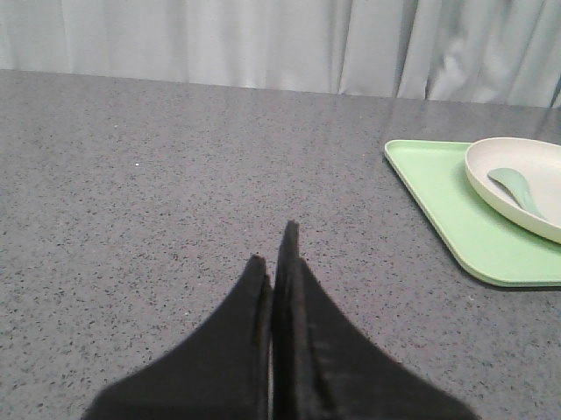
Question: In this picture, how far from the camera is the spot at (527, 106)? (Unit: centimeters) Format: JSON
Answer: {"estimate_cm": 82.2}

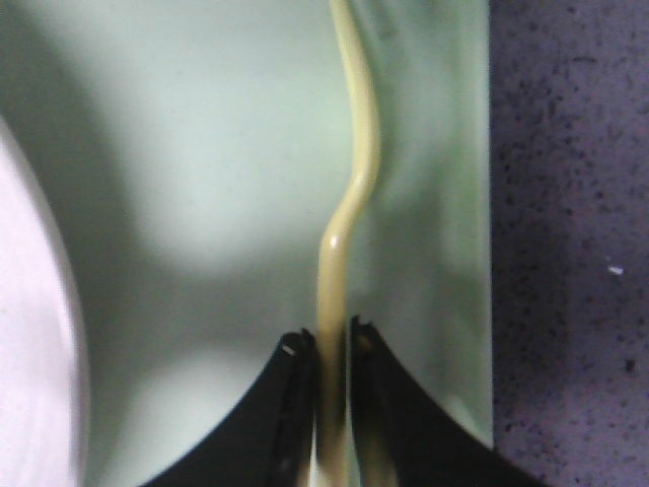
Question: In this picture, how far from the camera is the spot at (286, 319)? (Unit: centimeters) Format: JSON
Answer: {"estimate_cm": 13.4}

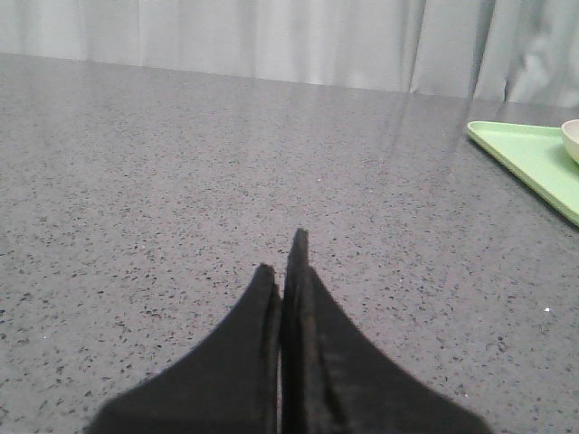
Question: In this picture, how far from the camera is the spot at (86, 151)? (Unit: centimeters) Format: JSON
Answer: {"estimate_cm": 38.7}

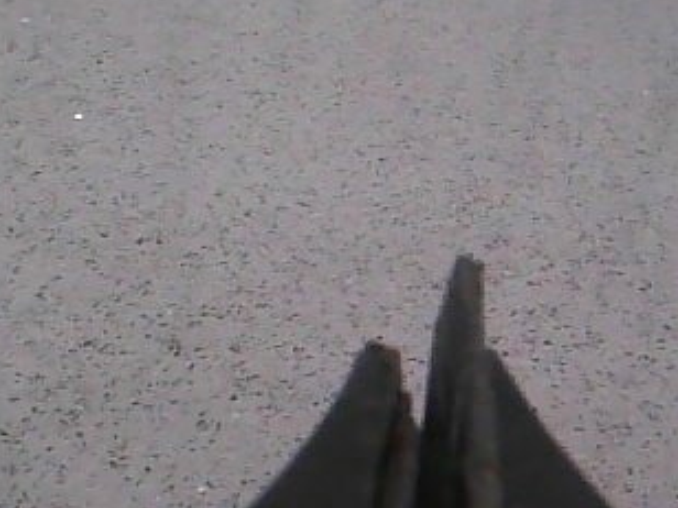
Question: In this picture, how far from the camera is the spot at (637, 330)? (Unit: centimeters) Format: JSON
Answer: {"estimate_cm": 39.1}

